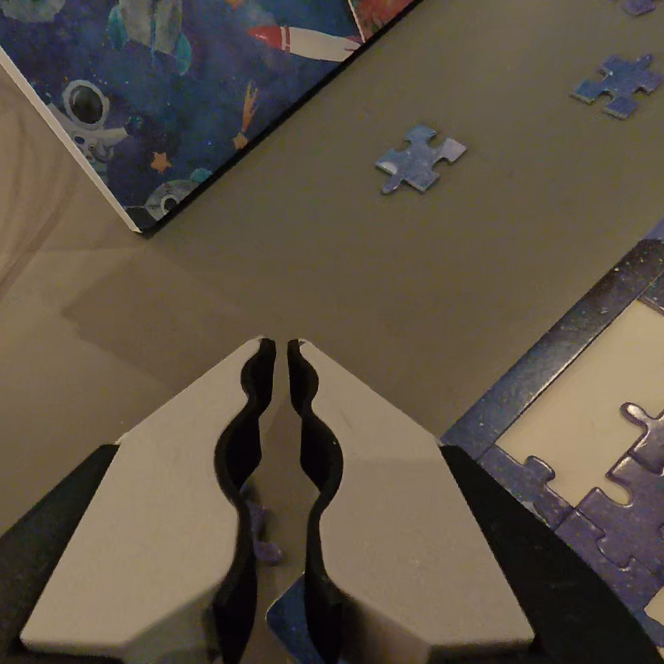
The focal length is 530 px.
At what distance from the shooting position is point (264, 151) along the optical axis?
0.850ft

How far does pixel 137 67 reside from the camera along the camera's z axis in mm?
217

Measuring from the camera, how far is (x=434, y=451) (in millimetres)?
96

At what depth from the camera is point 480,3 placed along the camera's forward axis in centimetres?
30.6

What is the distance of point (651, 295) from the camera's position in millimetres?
211

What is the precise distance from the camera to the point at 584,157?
248 mm

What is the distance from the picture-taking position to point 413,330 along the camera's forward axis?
0.207 m

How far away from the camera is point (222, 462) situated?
0.293 ft
